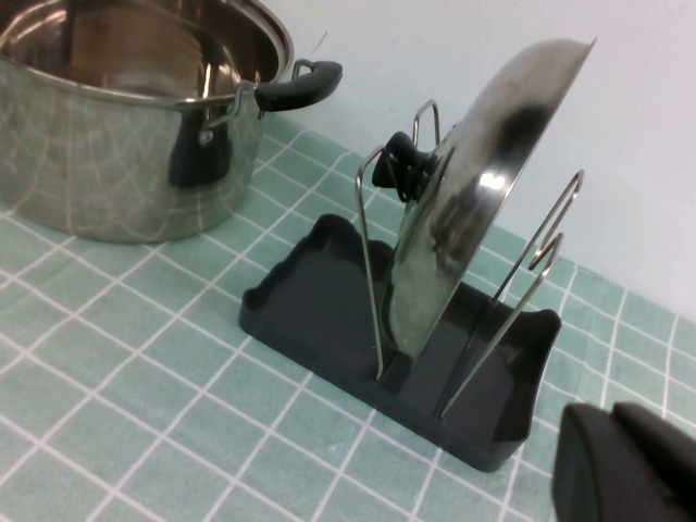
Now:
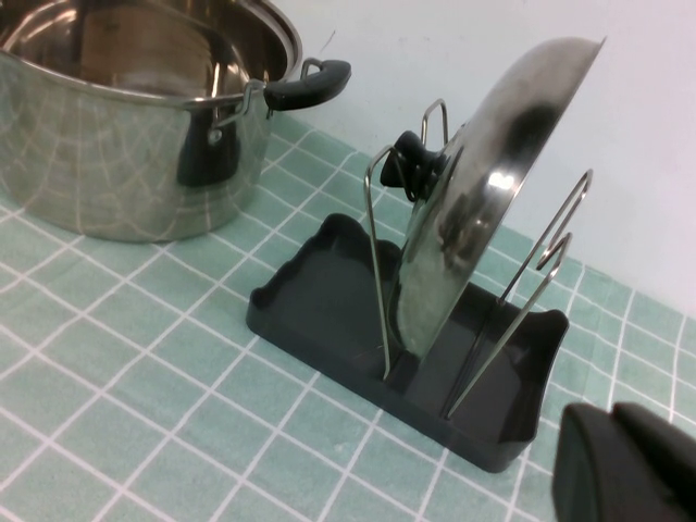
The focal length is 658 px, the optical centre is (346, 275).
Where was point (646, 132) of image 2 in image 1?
[637, 131]
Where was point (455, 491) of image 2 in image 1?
[448, 490]
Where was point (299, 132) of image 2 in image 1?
[291, 132]
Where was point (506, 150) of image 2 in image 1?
[497, 151]
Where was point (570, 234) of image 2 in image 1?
[561, 234]
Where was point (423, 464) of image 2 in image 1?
[417, 464]
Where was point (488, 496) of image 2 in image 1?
[482, 495]
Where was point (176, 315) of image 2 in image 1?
[168, 316]
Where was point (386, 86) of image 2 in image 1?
[378, 87]
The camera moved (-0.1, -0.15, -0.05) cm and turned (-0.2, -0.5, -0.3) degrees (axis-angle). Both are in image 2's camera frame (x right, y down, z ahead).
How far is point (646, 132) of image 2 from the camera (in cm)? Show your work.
In image 1: (637, 131)
Lens distortion: small
Without the rotation = (637, 131) rotated by (0.2, 0.5, 0.3) degrees = (645, 130)
Parallax in y = 130 - 132 = -2 px, too small to triangulate
Estimated depth ≈ 53.6 cm
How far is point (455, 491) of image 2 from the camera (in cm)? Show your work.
In image 1: (448, 490)
Lens distortion: small
Without the rotation = (448, 490) rotated by (0.2, 0.5, 0.3) degrees = (453, 488)
Parallax in y = 488 - 491 = -3 px, too small to triangulate
Estimated depth ≈ 40.5 cm
